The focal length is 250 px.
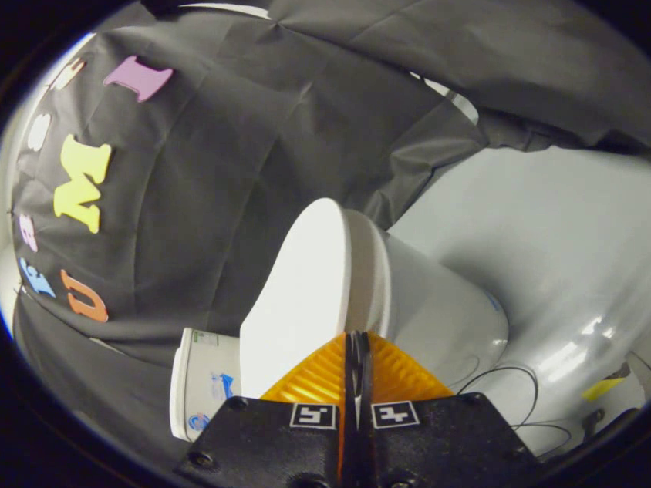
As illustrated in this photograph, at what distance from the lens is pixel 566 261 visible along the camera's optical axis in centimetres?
31.2

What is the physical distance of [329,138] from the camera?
825 millimetres

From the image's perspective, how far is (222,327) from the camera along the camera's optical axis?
1177 millimetres

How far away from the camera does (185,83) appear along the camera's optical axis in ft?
1.904

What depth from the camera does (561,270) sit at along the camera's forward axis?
318 millimetres

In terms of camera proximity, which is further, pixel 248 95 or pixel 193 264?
pixel 193 264

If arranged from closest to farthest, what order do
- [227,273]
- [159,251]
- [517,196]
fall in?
[517,196] → [159,251] → [227,273]

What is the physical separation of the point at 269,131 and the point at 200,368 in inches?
34.32

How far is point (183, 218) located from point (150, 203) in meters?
0.161

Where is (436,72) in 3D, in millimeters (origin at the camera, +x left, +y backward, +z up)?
(-257, -421, 493)

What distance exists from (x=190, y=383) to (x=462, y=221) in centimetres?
88.3

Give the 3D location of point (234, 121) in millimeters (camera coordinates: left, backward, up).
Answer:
(339, -738, 489)

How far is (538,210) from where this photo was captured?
1.414 feet

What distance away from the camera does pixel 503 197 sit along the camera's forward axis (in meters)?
0.552

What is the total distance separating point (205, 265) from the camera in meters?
0.982

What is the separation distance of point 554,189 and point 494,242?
0.777ft

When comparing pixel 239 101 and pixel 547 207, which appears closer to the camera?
pixel 547 207
